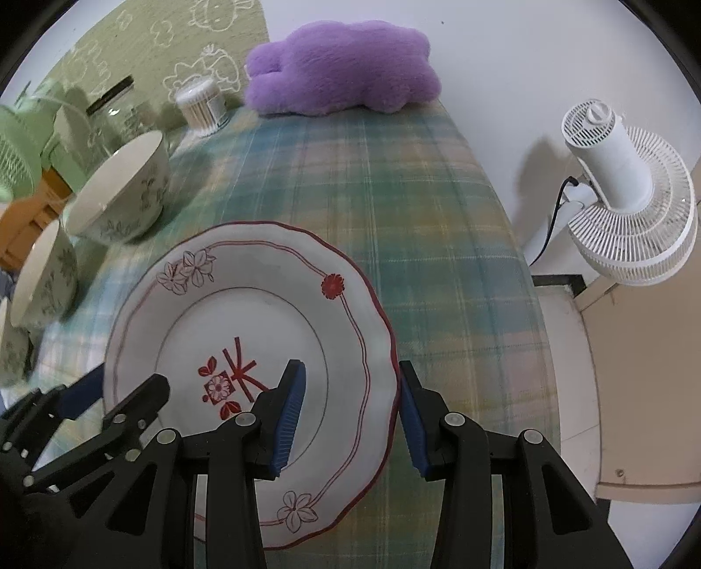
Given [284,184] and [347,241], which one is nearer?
[347,241]

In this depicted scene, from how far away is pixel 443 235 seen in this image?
0.172 meters

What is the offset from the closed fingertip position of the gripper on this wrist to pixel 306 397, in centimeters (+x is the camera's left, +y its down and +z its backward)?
(2.2, 1.3, -0.1)

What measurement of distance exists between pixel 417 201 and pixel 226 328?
15.8 cm

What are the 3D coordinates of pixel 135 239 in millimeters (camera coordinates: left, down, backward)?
(211, -60, -202)

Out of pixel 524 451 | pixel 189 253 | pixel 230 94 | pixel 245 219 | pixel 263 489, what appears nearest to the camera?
pixel 524 451

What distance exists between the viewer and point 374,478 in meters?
0.089

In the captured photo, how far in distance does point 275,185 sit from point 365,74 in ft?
0.530

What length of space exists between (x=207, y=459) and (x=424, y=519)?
11.4 centimetres

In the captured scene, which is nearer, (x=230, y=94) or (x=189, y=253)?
(x=189, y=253)

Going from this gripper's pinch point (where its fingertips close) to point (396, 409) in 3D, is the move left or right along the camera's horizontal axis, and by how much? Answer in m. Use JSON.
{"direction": "right", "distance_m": 0.018}

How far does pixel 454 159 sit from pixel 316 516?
272mm

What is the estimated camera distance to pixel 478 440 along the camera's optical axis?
6.5 cm

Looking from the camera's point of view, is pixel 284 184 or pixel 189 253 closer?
pixel 189 253

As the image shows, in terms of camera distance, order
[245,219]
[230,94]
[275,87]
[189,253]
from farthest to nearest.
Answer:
[230,94]
[275,87]
[245,219]
[189,253]

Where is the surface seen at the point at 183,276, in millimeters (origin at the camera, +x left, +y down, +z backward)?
(105, -14, -148)

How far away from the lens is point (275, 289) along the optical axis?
15.0 cm

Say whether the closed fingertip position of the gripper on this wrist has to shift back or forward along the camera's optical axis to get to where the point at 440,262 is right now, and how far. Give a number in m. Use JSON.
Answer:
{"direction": "forward", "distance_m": 0.035}

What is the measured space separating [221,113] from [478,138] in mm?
408

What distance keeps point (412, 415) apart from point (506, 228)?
160mm

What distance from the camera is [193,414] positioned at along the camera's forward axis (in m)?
0.129

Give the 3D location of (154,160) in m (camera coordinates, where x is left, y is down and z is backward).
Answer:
(0.151, -0.108, -0.148)

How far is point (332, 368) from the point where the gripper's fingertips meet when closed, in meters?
0.009

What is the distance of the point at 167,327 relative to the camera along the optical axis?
0.146m

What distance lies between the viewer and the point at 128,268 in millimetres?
187

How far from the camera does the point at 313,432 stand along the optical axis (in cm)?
12.1

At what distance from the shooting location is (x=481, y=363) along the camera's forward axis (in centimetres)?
13.5
